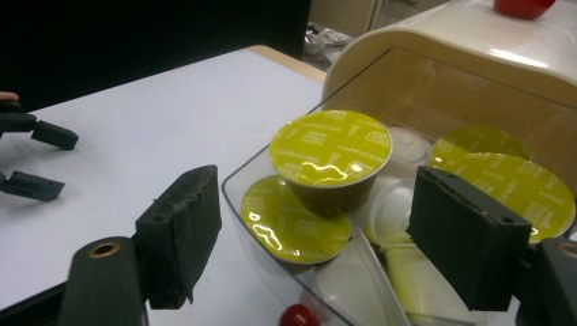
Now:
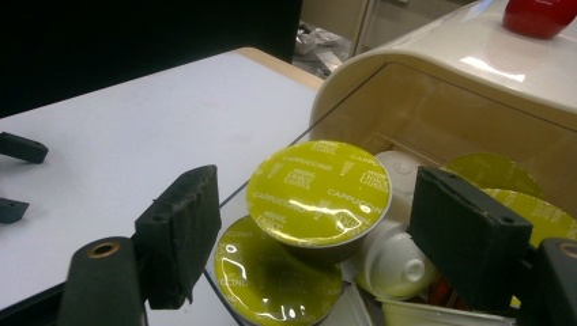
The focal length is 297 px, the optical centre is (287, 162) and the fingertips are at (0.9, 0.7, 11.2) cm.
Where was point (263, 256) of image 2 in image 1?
[282, 207]
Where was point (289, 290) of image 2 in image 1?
[305, 233]
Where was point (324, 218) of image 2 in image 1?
[335, 166]
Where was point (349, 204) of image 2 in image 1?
[356, 155]
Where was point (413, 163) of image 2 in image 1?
[414, 137]
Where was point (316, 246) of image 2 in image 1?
[328, 186]
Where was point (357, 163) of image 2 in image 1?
[363, 126]
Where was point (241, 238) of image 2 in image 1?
[263, 194]
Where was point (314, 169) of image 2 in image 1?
[326, 131]
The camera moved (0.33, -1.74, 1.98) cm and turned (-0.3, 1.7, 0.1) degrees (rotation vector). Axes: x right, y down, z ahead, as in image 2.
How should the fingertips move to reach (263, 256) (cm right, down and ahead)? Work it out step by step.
Match in image 1: (282, 207)
Lens distortion: small
With the camera's turn undone = (282, 207) rotated by (0.3, -1.7, -0.1) degrees = (273, 205)
Disparity in y = 205 - 256 = -51 px
Pixels from centre = 205 - 162 = 43 px
Depth = (focal length * move down - pixels from centre * move ahead) / disparity = (297 * (-1.74) - 43 * 1.98) / (-51) = (-516.78 - 85.14) / (-51) = -601.92 / (-51) = 11.8 cm
Right of the camera = (x - centre x) * depth / focal length = (263 - 287) * 11.8 / 297 = -1.0 cm
Down from the camera = (y - centre y) * depth / focal length = (256 - 162) * 11.8 / 297 = 3.7 cm
Offset = (right, down, depth) - fingertips = (-1.0, 3.7, 11.8) - (0.9, 0.7, 11.2) = (-1.9, 3.0, 0.6) cm
If I closed now, would that point be between the fingertips? no
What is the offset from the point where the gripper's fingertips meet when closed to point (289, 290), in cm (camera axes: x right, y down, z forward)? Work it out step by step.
Match in image 1: (305, 233)
Lens distortion: small
With the camera's turn undone = (305, 233) rotated by (0.3, -1.7, -0.1) degrees = (296, 231)
Disparity in y = 231 - 290 = -59 px
Pixels from centre = 231 - 162 = 69 px
Depth = (focal length * move down - pixels from centre * move ahead) / disparity = (297 * (-1.74) - 69 * 1.98) / (-59) = (-516.78 - 136.62) / (-59) = -653.4 / (-59) = 11.1 cm
Right of the camera = (x - centre x) * depth / focal length = (289 - 287) * 11.1 / 297 = 0.1 cm
Down from the camera = (y - centre y) * depth / focal length = (290 - 162) * 11.1 / 297 = 4.8 cm
Offset = (right, down, depth) - fingertips = (0.1, 4.8, 11.1) - (0.9, 0.7, 11.2) = (-0.8, 4.1, -0.1) cm
If I closed now, would that point be between the fingertips? no
